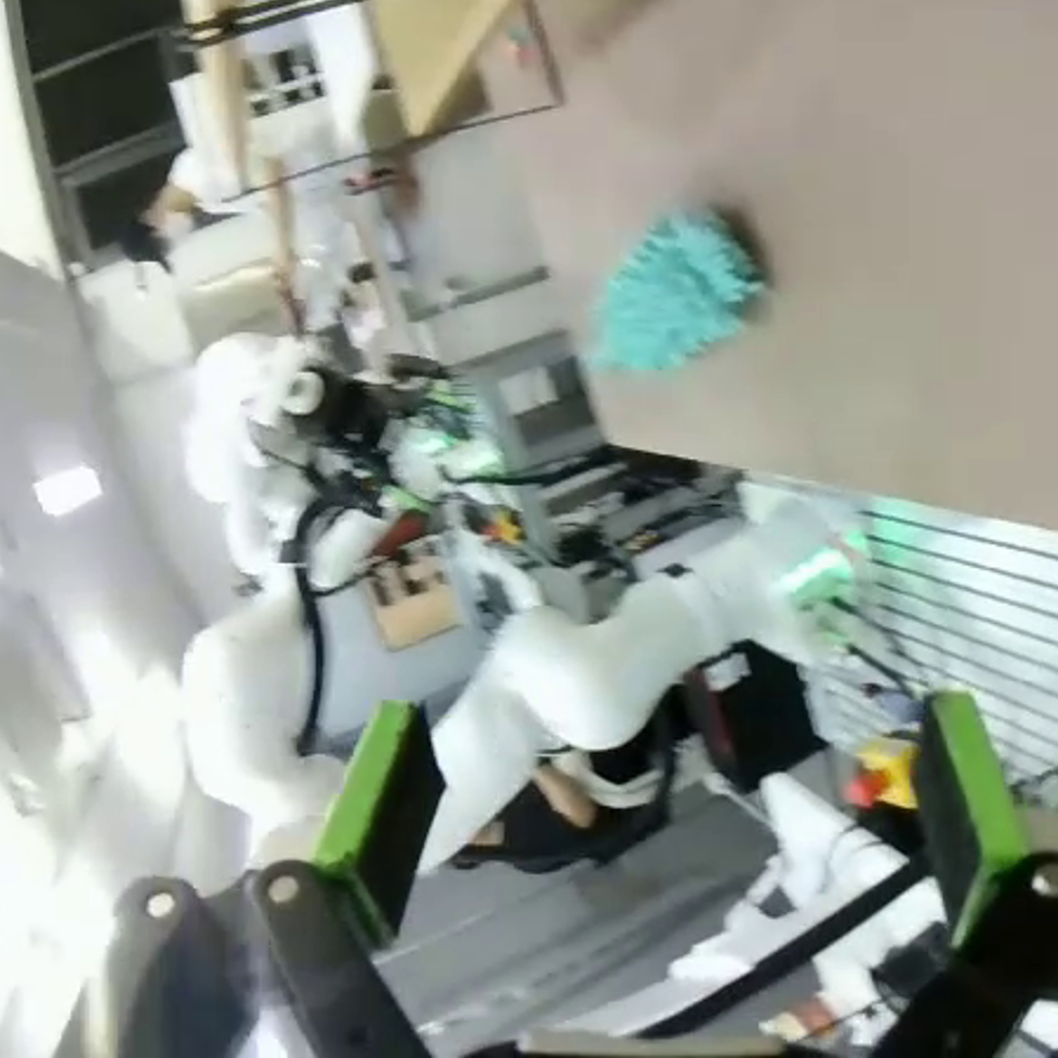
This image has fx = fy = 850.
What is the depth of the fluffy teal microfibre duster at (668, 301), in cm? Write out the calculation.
Real size ≈ 10.5 cm
Edges: (627, 260), (712, 345)
Apparent size = √((712 − 627)² + (345 − 260)²) = 120 px
Depth = focal length × real size / apparent size = 850 × 10.5 / 120 = 74.4 cm
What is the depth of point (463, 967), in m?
3.32
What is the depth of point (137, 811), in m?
2.62
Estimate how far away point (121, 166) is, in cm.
352.0
